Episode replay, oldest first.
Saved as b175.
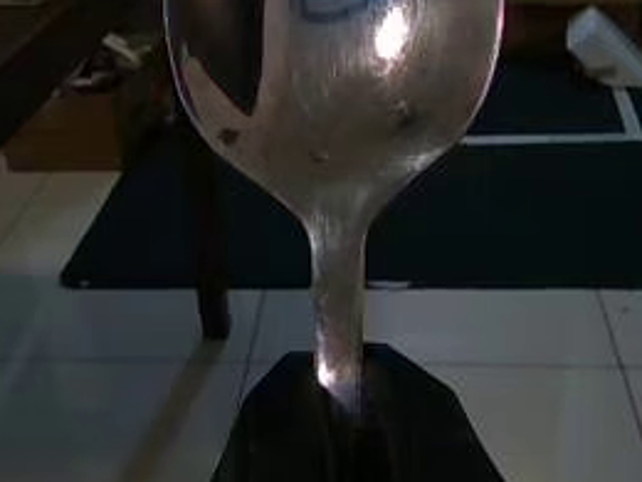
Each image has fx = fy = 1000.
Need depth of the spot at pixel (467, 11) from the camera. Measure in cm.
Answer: 12cm
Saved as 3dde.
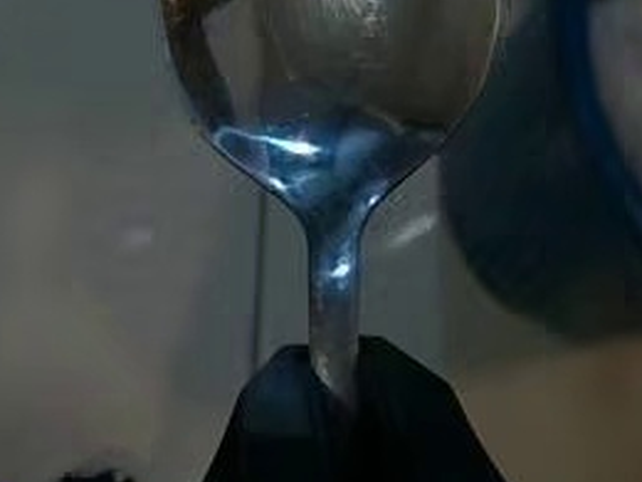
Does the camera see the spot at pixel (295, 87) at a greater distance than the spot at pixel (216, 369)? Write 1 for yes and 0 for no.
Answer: 0
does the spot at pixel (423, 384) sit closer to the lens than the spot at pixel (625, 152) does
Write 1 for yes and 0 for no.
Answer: 1
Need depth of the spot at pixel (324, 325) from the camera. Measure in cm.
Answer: 12cm
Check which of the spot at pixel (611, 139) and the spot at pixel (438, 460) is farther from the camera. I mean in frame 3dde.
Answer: the spot at pixel (611, 139)
